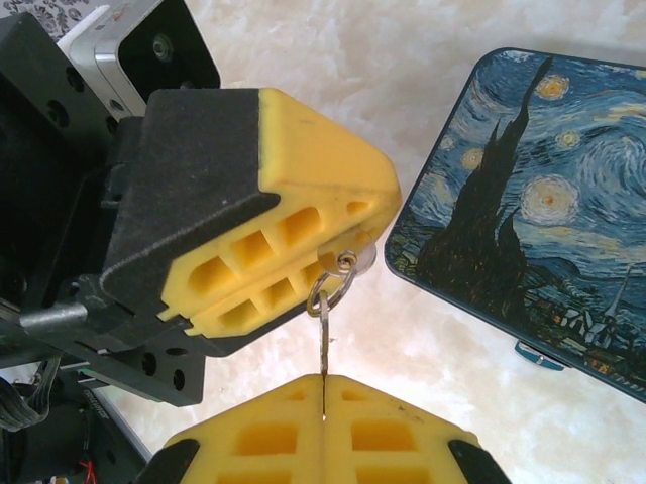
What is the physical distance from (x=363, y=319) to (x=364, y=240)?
0.19m

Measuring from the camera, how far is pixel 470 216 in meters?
0.19

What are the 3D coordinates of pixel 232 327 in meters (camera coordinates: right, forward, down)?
(-0.023, 0.103, 0.021)

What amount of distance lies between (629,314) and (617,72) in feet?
0.34

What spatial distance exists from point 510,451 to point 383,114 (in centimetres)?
24.4

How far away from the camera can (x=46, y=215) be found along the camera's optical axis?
9.0 centimetres

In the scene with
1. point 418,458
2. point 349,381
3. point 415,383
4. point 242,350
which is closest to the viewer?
point 418,458

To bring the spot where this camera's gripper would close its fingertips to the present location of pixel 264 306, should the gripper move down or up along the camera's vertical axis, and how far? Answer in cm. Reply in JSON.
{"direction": "up", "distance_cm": 2.0}

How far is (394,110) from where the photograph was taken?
1.003 ft

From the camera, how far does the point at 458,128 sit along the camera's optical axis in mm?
202

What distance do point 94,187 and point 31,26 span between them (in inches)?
1.52

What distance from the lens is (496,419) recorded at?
0.761 ft

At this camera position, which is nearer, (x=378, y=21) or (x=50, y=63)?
(x=50, y=63)

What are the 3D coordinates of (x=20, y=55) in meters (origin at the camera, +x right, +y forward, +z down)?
(-0.067, 0.087, -0.042)

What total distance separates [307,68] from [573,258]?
27.8 centimetres

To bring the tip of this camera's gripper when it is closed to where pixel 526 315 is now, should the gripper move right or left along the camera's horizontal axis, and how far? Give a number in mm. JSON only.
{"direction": "right", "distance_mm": 87}

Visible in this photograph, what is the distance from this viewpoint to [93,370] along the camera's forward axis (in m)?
0.10

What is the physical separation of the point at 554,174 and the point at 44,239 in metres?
0.19

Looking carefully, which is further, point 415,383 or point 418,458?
point 415,383

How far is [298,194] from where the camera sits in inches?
3.16

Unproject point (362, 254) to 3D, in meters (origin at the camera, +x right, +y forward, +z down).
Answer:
(0.010, 0.104, 0.002)

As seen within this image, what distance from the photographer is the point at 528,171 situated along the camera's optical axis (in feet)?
0.60

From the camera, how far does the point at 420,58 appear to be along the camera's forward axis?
0.30 meters

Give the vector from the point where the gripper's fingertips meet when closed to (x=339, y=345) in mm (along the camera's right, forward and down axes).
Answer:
(11, 193, 36)

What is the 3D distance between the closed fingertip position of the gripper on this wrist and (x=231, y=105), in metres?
0.07

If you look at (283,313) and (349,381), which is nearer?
(349,381)

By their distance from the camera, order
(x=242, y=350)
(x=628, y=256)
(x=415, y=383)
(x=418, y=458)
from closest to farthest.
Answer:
(x=418, y=458) → (x=628, y=256) → (x=415, y=383) → (x=242, y=350)
